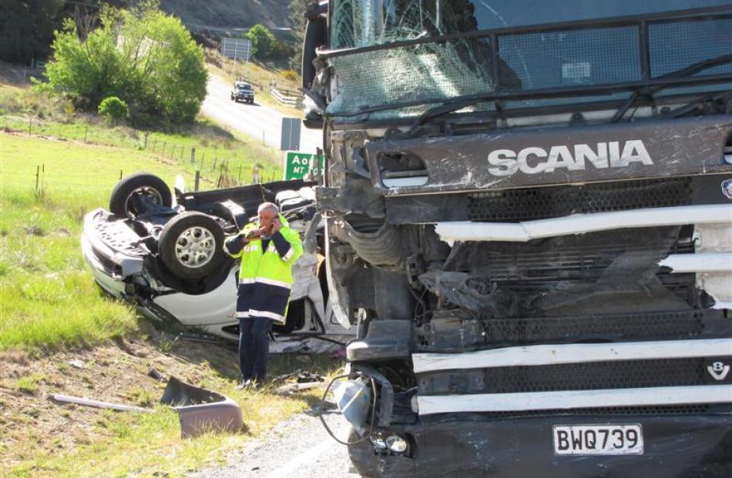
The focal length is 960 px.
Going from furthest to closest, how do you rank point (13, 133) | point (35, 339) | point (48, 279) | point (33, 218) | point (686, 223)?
point (13, 133) > point (33, 218) > point (48, 279) > point (35, 339) > point (686, 223)

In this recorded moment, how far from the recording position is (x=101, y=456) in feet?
21.5

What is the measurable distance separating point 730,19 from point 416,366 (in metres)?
2.14

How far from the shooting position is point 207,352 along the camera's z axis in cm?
976

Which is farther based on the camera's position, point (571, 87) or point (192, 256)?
point (192, 256)

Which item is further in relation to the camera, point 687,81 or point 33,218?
point 33,218

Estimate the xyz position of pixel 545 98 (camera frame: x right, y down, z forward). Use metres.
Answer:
(0.82, -0.64, 4.41)

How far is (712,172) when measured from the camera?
160 inches

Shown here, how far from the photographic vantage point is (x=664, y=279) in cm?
435

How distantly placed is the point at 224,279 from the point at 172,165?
28315mm

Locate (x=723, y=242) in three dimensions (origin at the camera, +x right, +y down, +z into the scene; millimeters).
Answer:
(1542, 17, 4156)

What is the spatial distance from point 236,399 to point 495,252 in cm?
399

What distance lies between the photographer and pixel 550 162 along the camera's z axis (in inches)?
165

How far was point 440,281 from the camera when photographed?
4.49m

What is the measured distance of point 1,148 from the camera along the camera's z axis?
34.0m

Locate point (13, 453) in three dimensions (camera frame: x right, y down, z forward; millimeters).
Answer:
(-2338, 1425, 6383)

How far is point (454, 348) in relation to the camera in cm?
449

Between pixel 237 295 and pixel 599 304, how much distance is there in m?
4.82

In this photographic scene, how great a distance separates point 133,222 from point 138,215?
0.57 meters

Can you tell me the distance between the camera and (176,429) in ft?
23.4

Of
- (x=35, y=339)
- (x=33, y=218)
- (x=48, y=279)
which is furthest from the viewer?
(x=33, y=218)

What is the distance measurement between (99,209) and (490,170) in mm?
7788

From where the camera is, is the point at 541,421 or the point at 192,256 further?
the point at 192,256
